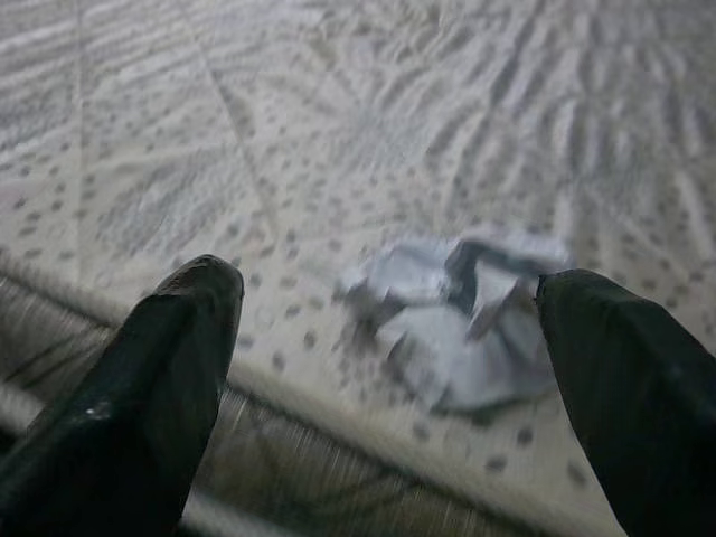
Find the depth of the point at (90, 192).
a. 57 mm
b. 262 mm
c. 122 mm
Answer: b
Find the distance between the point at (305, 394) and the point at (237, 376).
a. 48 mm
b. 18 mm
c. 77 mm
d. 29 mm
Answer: d
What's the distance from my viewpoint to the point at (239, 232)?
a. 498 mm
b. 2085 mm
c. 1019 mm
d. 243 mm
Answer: d
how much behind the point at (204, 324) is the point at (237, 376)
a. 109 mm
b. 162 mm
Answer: a
